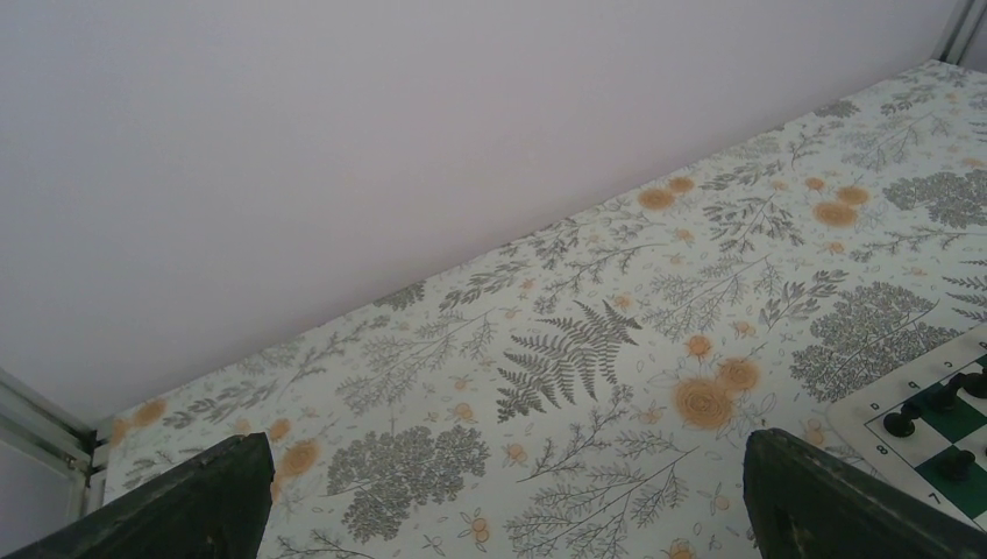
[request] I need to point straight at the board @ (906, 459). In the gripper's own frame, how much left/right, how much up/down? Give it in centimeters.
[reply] 27.8 centimeters right and 18.6 centimeters down
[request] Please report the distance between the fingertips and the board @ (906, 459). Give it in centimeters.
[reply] About 38.5 centimeters
